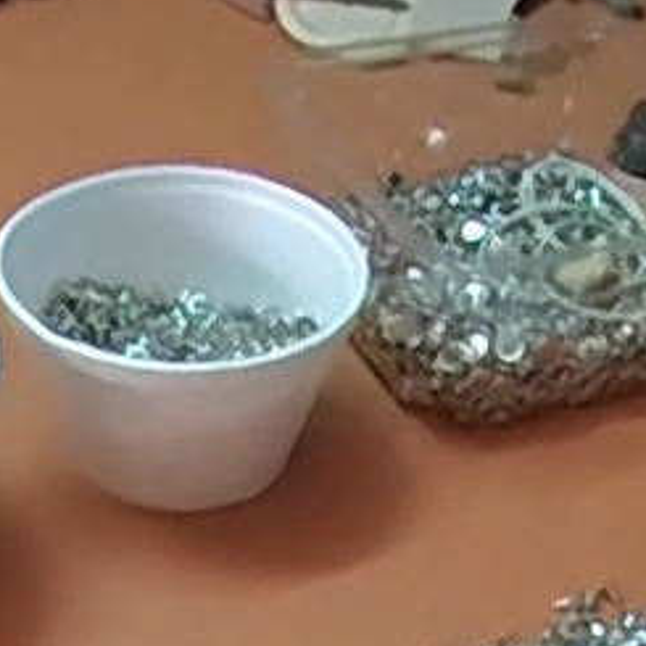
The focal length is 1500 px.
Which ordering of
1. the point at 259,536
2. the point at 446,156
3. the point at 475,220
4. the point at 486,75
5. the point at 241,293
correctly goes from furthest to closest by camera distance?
the point at 486,75 > the point at 446,156 > the point at 475,220 > the point at 241,293 > the point at 259,536

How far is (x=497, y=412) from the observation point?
23.32 inches

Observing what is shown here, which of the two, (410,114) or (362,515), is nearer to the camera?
(362,515)

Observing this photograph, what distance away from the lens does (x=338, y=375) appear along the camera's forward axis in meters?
0.636

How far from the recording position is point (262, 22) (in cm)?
95.8

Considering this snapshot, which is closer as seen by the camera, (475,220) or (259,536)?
(259,536)

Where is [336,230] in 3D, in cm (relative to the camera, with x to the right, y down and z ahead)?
(0.5, -3.5, 57.1)

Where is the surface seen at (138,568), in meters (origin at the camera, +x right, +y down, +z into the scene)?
(-0.064, 0.086, 0.521)

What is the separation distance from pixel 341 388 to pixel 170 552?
129 millimetres

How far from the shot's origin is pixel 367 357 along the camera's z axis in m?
0.639

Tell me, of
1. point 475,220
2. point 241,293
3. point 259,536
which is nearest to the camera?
point 259,536

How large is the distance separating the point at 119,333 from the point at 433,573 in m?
0.147

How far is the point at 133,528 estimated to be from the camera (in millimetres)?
538

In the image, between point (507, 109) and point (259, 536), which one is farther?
point (507, 109)

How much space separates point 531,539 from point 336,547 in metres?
0.078

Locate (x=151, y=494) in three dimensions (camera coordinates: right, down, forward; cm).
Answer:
(-6.3, 6.3, 54.9)

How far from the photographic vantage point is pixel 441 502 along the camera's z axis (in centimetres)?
55.9

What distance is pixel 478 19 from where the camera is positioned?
948 millimetres

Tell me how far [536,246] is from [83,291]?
229 millimetres

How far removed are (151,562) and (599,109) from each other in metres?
0.412

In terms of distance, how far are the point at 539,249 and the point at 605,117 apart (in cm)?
16.0

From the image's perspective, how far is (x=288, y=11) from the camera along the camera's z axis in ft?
3.110

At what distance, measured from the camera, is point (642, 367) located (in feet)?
2.053
